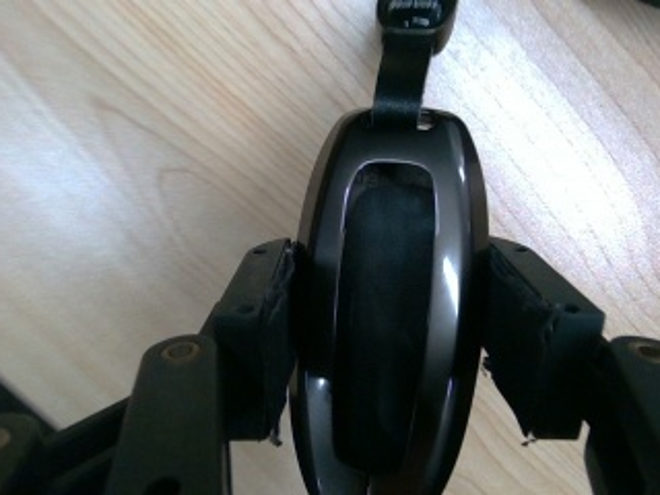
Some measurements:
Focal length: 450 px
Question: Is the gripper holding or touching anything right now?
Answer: Yes, its fingers are closed on the sides of a shiny dark oval object.

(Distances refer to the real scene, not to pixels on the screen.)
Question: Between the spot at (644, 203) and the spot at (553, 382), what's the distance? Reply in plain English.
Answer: Between the spot at (644, 203) and the spot at (553, 382), the distance is 11 centimeters.

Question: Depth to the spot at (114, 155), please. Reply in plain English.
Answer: The distance from the camera to the spot at (114, 155) is 15 centimeters.

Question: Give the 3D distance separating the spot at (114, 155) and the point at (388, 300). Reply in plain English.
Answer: The vector from the spot at (114, 155) to the point at (388, 300) has a length of 11 centimeters.

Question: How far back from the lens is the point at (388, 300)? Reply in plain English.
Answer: The point at (388, 300) sits 8 centimeters from the camera.

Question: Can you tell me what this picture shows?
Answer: A black two-fingered gripper is positioned around a glossy, dark oval object with a strap at one end, above a light wood-grain surface.

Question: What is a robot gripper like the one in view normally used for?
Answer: Grasping and moving objects.

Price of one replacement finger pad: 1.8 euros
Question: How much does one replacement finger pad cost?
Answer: 1.8 euros

